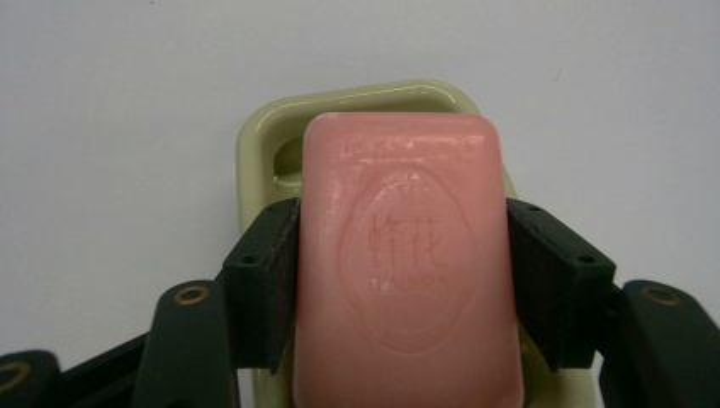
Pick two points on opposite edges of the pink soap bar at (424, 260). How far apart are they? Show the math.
Real size ≈ 4.7 cm
Endpoints: (299, 260), (508, 260)
Apparent size = 508 - 299 = 209 px
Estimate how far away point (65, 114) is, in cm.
16.1
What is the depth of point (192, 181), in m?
0.149
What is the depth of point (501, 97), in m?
0.170
